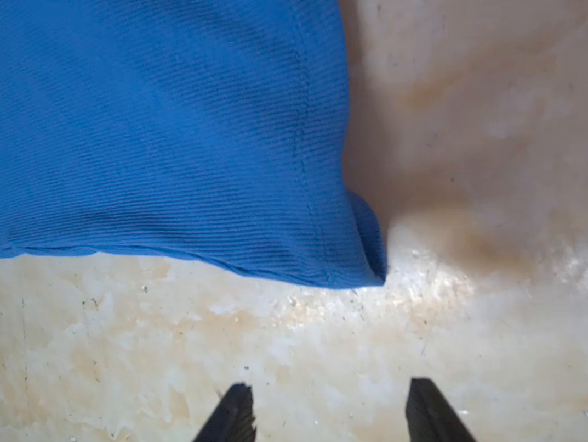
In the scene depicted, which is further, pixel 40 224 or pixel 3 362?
pixel 3 362

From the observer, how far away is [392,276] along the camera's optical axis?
132 millimetres

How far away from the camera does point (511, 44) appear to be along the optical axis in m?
0.095

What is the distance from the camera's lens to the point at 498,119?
102mm

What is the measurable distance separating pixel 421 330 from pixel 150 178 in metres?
0.122

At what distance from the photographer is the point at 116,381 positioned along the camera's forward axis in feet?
0.775

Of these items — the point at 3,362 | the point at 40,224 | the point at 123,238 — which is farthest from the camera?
the point at 3,362

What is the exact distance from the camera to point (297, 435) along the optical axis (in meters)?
0.181

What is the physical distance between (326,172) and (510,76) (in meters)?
0.060

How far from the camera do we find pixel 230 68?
0.402 feet

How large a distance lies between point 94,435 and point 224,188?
0.726ft

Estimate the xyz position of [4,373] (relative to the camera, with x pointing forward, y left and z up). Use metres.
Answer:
(0.300, 0.212, -0.104)

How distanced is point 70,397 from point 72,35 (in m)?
0.221

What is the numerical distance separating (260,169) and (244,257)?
36 mm

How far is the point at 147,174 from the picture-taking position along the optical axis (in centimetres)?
15.9

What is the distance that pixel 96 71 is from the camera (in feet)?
0.495

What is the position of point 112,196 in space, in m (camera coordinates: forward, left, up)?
(0.175, 0.081, 0.011)

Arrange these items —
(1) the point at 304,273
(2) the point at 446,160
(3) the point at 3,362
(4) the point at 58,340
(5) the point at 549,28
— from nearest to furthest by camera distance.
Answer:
(5) the point at 549,28 → (2) the point at 446,160 → (1) the point at 304,273 → (4) the point at 58,340 → (3) the point at 3,362

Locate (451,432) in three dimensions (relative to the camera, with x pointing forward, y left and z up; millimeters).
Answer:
(73, -32, -40)

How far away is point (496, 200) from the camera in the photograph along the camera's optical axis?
0.109 m

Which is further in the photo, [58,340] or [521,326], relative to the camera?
[58,340]

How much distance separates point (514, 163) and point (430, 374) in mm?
79

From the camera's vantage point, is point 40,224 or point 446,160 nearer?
point 446,160
